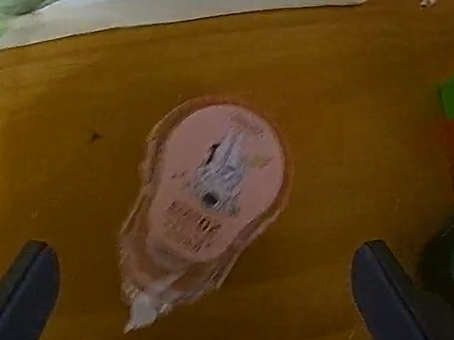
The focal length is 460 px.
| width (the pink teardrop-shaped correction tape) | 39 millimeters |
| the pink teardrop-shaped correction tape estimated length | 65 millimeters |
